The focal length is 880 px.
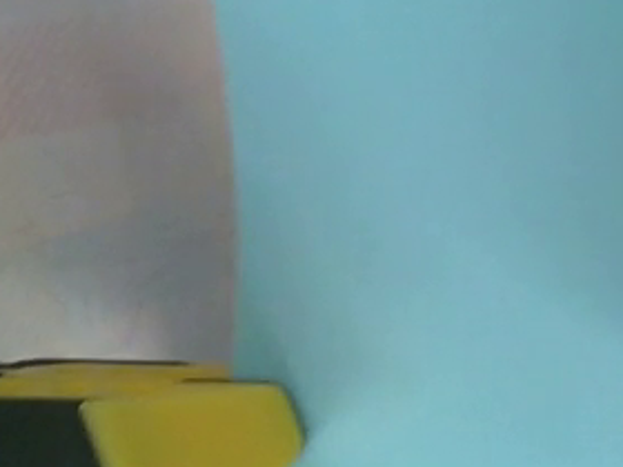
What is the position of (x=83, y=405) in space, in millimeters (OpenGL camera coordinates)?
(-38, -29, -153)

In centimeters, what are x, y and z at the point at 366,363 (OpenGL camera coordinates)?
(1.1, -2.5, -16.6)

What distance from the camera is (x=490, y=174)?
0.136 meters

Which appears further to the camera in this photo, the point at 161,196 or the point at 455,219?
the point at 161,196

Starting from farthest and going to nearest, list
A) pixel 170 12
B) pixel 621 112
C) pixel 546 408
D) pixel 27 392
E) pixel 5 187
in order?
pixel 5 187
pixel 170 12
pixel 27 392
pixel 546 408
pixel 621 112

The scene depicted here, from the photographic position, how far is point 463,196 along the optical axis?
14.1cm

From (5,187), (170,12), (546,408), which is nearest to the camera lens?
(546,408)

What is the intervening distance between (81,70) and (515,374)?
15.5 cm

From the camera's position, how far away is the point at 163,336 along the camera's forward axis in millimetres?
255

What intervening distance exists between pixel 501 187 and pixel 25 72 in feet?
0.609

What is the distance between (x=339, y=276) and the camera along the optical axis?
16.8cm

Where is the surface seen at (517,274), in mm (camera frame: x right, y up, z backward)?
(33, -7, -137)

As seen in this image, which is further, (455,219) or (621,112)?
(455,219)

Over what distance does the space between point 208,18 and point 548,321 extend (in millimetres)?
101

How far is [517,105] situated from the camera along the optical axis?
0.129m

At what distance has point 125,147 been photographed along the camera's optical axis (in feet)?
0.784

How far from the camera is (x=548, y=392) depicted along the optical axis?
0.138 metres

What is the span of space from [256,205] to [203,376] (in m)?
0.037

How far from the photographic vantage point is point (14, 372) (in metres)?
0.189

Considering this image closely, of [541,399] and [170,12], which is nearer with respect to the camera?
[541,399]

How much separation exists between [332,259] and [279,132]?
0.088 feet

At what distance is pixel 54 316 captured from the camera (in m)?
0.319

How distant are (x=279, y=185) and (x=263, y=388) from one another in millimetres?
40
